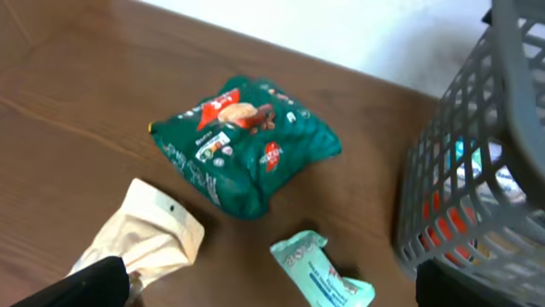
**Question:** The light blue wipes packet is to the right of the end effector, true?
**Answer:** yes

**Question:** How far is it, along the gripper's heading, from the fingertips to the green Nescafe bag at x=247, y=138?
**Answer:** 30.6 cm

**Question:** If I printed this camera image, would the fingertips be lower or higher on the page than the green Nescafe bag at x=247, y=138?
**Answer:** lower

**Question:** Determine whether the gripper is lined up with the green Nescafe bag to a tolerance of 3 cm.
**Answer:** no

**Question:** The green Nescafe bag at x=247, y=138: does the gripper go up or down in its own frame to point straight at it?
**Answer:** down

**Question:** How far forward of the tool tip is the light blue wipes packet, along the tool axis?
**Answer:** 16.8 cm

